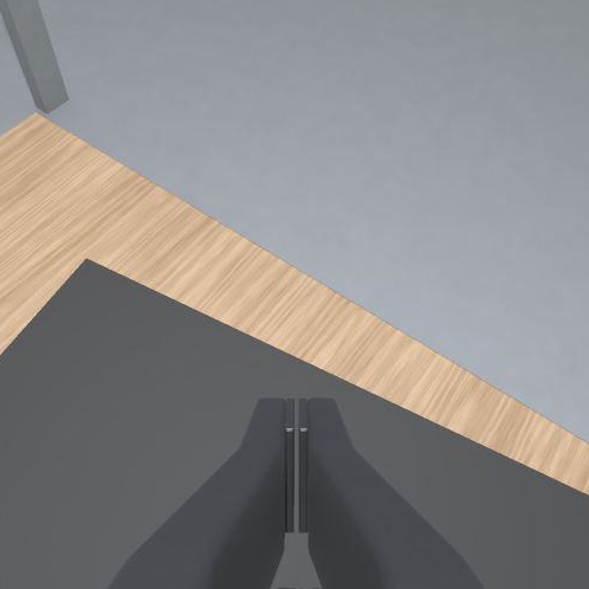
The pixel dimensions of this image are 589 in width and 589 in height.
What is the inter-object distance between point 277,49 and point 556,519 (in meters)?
1.909

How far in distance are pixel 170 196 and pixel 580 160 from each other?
1.675 m

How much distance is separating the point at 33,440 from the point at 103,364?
0.154 ft

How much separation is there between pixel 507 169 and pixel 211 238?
1.535 m

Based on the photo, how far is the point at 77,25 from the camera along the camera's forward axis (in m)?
1.960

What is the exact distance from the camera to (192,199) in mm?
1577

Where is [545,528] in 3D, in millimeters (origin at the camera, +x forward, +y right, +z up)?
(267, 113, -105)

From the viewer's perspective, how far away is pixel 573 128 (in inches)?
71.50

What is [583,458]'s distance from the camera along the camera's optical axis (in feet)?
0.941

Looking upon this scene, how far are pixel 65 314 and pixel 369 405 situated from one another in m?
0.164

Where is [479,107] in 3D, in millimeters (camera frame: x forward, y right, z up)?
(1847, 564, 571)

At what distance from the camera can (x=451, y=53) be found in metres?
1.988

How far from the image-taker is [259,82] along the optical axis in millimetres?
1854

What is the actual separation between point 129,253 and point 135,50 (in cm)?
178.0

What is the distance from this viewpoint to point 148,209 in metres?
0.358

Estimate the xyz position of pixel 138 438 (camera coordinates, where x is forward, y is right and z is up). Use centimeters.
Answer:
(28.0, -7.3, -6.7)

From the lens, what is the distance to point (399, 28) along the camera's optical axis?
2.049 metres

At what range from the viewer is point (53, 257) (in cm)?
33.5
